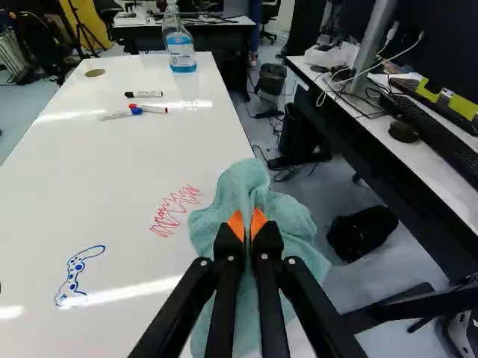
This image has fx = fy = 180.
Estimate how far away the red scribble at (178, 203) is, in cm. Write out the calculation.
Real span ≈ 11.4 cm
Edge pixels: (153, 232), (193, 187)
Span in pixels = sqrt((193 - 153)^2 + (232 - 187)^2) = 60 px
Distance from the camera = focal length * real span / span in pixels = 180 * 11.4 / 60 = 34.2 cm
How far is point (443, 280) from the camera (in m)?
1.021
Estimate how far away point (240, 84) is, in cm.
221.6
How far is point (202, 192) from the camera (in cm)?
37.3
